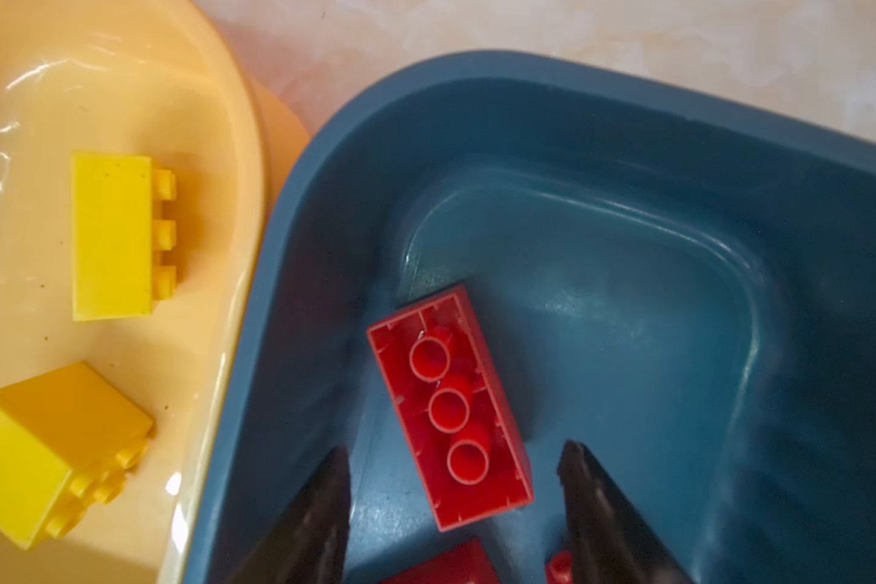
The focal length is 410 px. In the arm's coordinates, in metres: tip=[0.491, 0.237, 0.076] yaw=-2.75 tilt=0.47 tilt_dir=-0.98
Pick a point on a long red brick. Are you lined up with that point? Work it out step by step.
Long red brick: at (450, 408)
Going straight down, the gripper lands at: (462, 407)
Error right in the image ≈ -0.004 m
Error up in the image ≈ -0.002 m
Image right, in the arm's axes = (cos(yaw), sin(yaw)) = (cos(-2.75), sin(-2.75)) = (-0.924, -0.382)
Image up, in the arm's axes = (-sin(yaw), cos(yaw)) = (0.382, -0.924)
Move = error right × image right + error up × image up = -0.004 × (-0.924, -0.382) + (-0.002) × (0.382, -0.924) = (0.003, 0.003) m
New position = tip + move = (0.491, 0.237) + (0.003, 0.003) = (0.494, 0.240) m
Length of the move = √(0.003² + 0.003²) = 0.004 m
Lined up (within 0.02 m)? 0.004 < 0.02, so yes
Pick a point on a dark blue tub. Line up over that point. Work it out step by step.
Dark blue tub: at (811, 191)
Going straight down, the gripper lands at: (462, 407)
Error right in the image ≈ 0.079 m
Error up in the image ≈ 0.059 m
Image right, in the arm's axes = (cos(yaw), sin(yaw)) = (cos(-2.75), sin(-2.75)) = (-0.924, -0.382)
Image up, in the arm's axes = (-sin(yaw), cos(yaw)) = (0.382, -0.924)
Move = error right × image right + error up × image up = 0.079 × (-0.924, -0.382) + 0.059 × (0.382, -0.924) = (-0.050, -0.085) m
New position = tip + move = (0.491, 0.237) + (-0.050, -0.085) = (0.441, 0.152) m
Length of the move = √((-0.050)² + (-0.085)²) = 0.099 m
Lined up before the move (within 0.02 m)? 0.099 ≥ 0.02, so no
